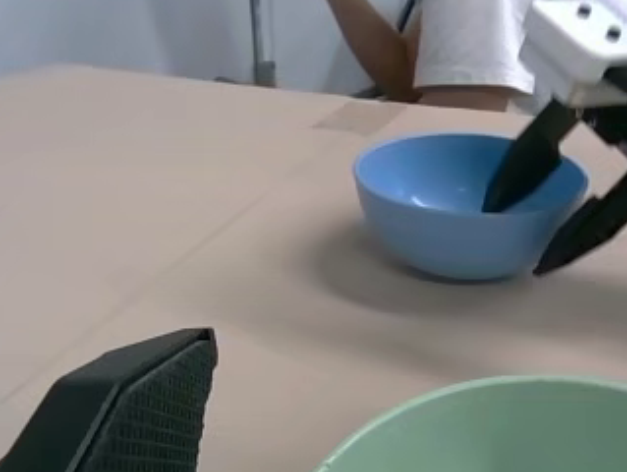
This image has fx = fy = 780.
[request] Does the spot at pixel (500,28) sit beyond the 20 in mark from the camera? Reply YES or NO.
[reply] YES
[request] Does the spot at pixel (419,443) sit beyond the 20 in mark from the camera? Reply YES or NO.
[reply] NO
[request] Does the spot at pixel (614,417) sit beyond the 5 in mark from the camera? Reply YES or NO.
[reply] YES
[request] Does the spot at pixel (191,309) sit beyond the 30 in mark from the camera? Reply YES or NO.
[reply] NO
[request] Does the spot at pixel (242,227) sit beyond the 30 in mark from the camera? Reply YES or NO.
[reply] NO
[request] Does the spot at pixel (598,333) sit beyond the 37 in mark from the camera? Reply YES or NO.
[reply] NO
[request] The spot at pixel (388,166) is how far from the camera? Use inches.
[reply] around 19.8 in
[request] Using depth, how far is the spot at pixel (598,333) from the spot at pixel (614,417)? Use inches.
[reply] around 6.6 in
